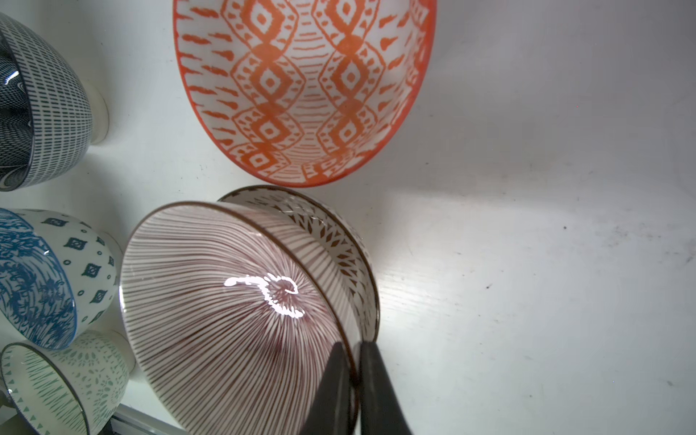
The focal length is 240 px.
Prompt: I want to know how far the surface at (194, 70) is from the surface at (597, 221). I need it in metres. No need to be exact. Reply in plain English.
Response: Going straight from the surface at (194, 70) to the surface at (597, 221) covers 0.22 m.

Prompt: I want to know how far the mauve radial-lined bowl located at (226, 301) is from the surface at (331, 165). I need it in metres. No need to be exact. Reply in plain English.
Response: Going straight from the mauve radial-lined bowl located at (226, 301) to the surface at (331, 165) covers 0.09 m.

Prompt: I want to know how far the surface at (233, 37) is from the surface at (226, 115). I need it in metres. No need to be exact. Reply in plain English.
Response: Going straight from the surface at (233, 37) to the surface at (226, 115) covers 0.04 m.

Prompt: I want to know how far the surface at (106, 291) is from the surface at (185, 292). I need it in metres. No need to be exact. Reply in plain English.
Response: Going straight from the surface at (106, 291) to the surface at (185, 292) covers 0.16 m.

Prompt: The mauve radial-lined bowl located at (226, 301) is how far from the camera? I need it in metres. No need to be exact. Reply in plain English.
Response: The mauve radial-lined bowl located at (226, 301) has a depth from the camera of 0.14 m.

